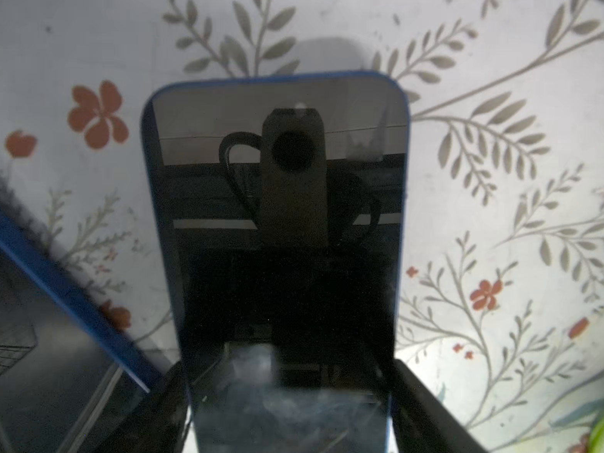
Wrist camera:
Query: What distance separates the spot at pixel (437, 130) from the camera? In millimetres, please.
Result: 85 millimetres
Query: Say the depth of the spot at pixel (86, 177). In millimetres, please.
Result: 73 millimetres
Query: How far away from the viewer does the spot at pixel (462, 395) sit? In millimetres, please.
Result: 116 millimetres
